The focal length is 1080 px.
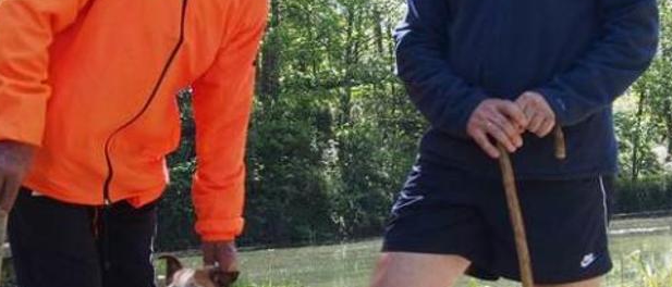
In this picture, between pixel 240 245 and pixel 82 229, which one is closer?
pixel 82 229

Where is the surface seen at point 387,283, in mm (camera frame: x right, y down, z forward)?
(121, 329, 2523)

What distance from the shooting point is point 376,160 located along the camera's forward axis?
28.2 metres

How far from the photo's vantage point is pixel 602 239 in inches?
102

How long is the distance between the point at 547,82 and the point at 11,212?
1292 millimetres

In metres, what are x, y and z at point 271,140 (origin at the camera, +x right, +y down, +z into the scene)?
(-1.63, -0.07, 27.33)

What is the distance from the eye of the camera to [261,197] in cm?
2578

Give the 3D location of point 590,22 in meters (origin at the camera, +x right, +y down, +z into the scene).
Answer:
(0.62, -0.30, 2.63)

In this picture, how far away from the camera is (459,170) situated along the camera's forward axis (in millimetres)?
2602

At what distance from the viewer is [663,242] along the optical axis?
18738mm

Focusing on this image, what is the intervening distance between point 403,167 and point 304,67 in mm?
4692

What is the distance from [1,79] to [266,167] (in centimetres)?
2457

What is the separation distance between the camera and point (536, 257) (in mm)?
2503

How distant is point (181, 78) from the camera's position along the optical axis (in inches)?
103

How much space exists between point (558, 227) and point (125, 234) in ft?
3.47

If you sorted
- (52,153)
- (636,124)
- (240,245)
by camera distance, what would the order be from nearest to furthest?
(52,153)
(240,245)
(636,124)

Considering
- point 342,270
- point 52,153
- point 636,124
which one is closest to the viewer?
point 52,153

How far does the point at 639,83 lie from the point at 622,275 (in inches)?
901

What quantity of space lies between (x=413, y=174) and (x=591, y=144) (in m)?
0.45

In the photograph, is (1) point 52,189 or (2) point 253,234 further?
(2) point 253,234

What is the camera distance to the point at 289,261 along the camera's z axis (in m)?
19.2

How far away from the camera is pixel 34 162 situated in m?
2.36

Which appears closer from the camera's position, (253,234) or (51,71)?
(51,71)
